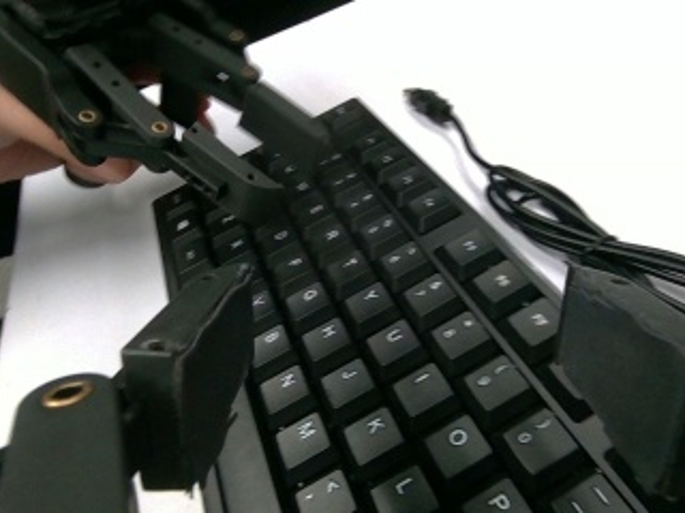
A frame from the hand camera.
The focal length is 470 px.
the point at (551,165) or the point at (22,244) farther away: the point at (22,244)
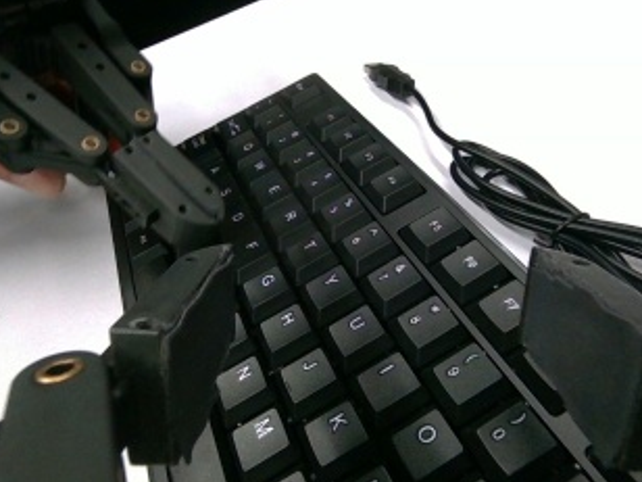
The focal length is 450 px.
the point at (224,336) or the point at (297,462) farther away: the point at (297,462)
